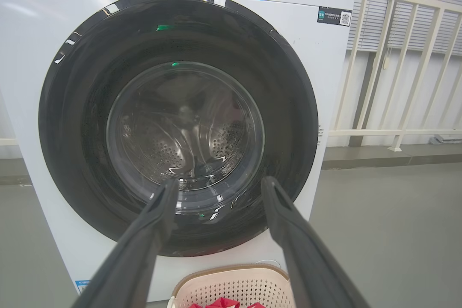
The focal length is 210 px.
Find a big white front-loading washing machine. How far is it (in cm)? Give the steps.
Location: (161, 89)
Edges: (21, 150), (324, 150)
Size in pixels = 324 - 21 = 303 px
Actual size ≈ 58.1 cm
Distance = focal length × actual size / size in pixels = 210 × 58.1 / 303 = 40.3 cm
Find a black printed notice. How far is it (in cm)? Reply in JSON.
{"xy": [333, 16], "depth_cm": 36.2}
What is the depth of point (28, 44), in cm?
30.1
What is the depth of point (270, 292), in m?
0.518
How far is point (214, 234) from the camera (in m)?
0.445
